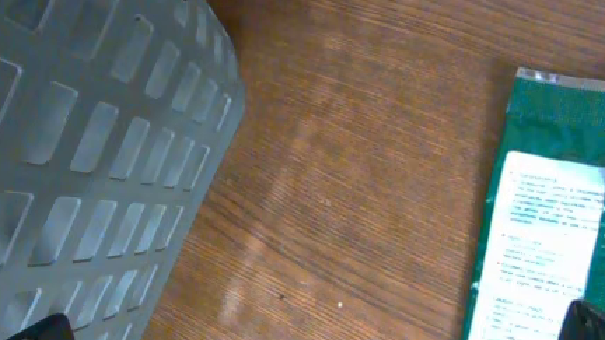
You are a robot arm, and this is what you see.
| 3D dist point column 283, row 53 to point column 128, row 90 (millimetres) | 153 |
| point column 128, row 90 range from camera (millimetres) | 175 |
| larger camera distance point column 171, row 98 or point column 283, row 53 | point column 283, row 53 |
| greater camera distance (point column 7, row 52, point column 247, row 238) | point column 247, row 238 |
| distance from camera to point column 182, row 210 (millimetres) | 270 |
| viewer distance to point column 13, row 65 (millimetres) | 126 |
